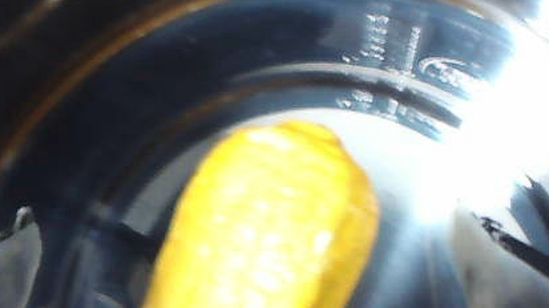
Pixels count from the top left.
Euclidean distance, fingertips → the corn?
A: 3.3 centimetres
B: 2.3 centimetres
B
